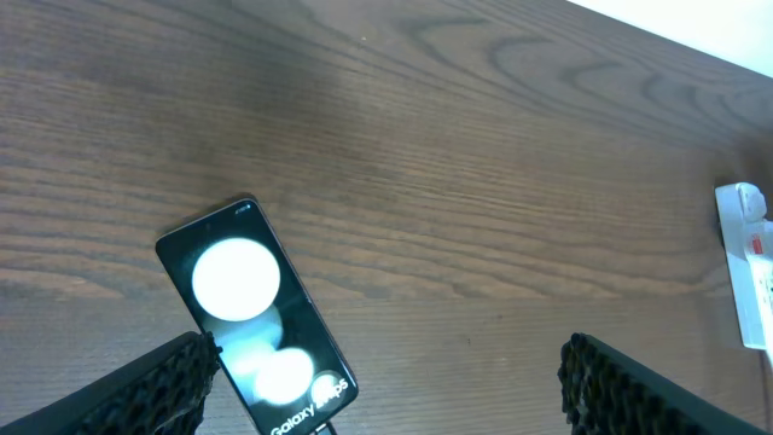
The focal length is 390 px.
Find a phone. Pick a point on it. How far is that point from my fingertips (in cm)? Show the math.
Where the fingertips would meet: pixel (385, 357), depth ~ 9.5 cm
Phone: pixel (230, 267), depth ~ 26.3 cm
Ahead = object depth - fingertip depth = 26.3 - 9.5 = 16.8 cm
Right of the fingertips ~ -10.6 cm
Down from the fingertips ~ 0.0 cm
Total distance = sqrt(ahead**2 + right**2 + down**2) = sqrt(16.8**2 + (-10.6)**2 + 0.0**2) = 19.9 cm
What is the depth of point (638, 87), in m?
0.49
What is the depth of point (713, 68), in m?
0.57
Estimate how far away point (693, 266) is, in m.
0.47
